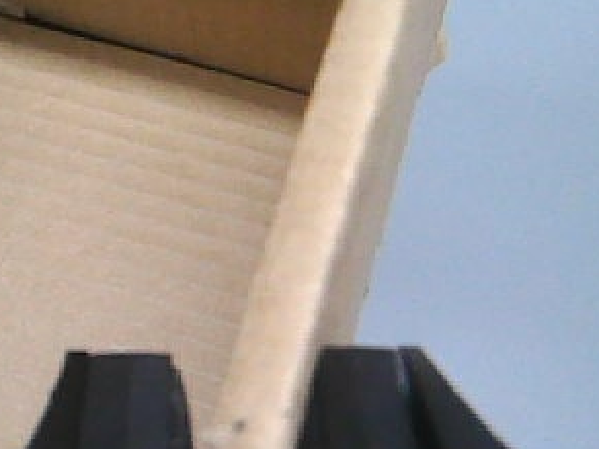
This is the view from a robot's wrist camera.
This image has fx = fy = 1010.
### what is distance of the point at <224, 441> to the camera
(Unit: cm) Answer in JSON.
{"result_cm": 9.2}

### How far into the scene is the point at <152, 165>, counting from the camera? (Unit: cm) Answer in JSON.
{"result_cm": 31.4}

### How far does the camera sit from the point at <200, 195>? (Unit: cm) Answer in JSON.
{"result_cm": 31.0}

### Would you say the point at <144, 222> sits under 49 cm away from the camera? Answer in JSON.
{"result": true}

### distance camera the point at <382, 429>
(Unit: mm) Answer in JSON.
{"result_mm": 97}

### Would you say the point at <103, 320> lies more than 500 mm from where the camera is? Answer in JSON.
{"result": false}

